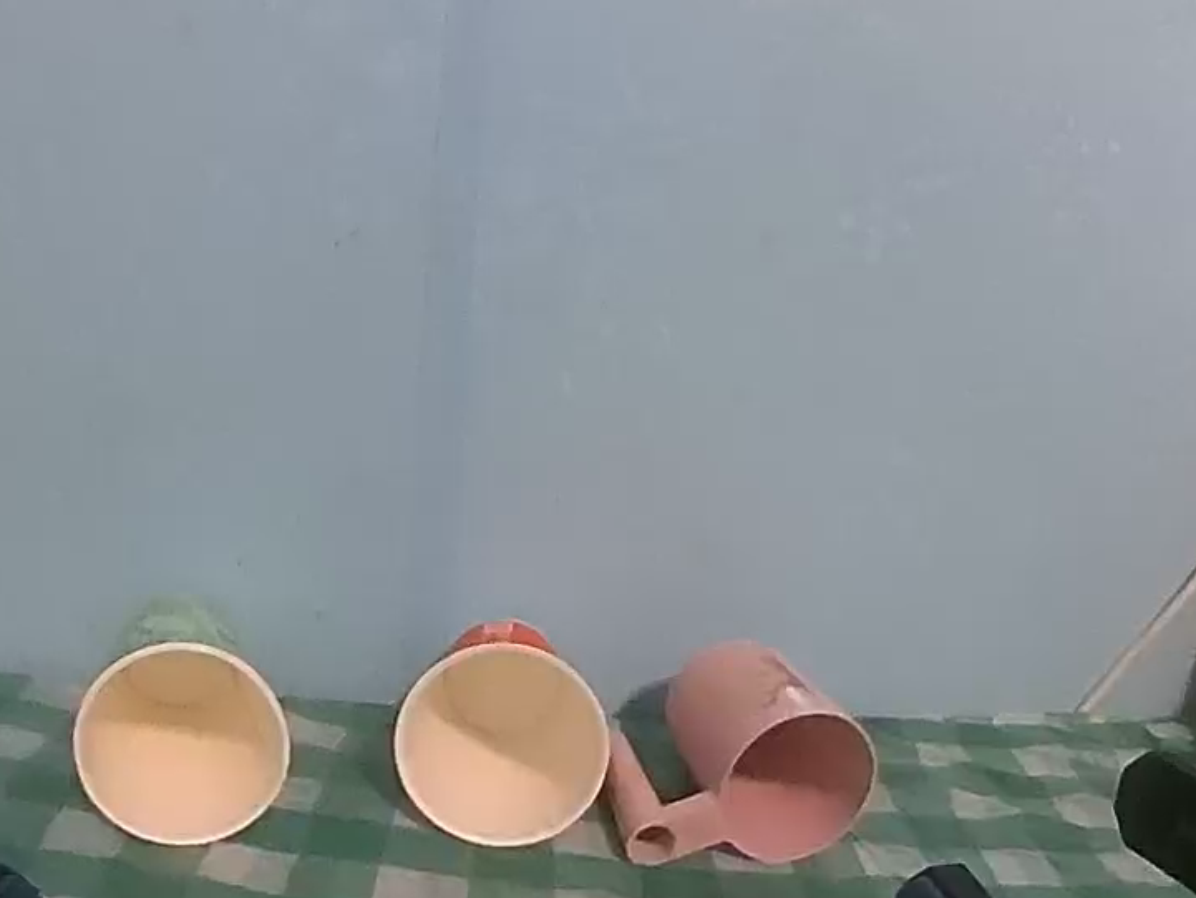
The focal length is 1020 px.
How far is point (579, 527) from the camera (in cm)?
51.6
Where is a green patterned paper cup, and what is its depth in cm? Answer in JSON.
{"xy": [178, 737], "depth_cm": 42.9}
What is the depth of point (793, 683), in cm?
42.5
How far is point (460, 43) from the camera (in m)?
0.43
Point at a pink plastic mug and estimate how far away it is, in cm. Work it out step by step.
Location: (803, 752)
Opposite edges: (653, 864), (821, 692)
Size in pixels = √((821 - 653)² + (864 - 692)²) = 240 px
Physical size ≈ 10.1 cm
Depth = focal length × physical size / size in pixels = 1020 × 10.1 / 240 = 42.9 cm
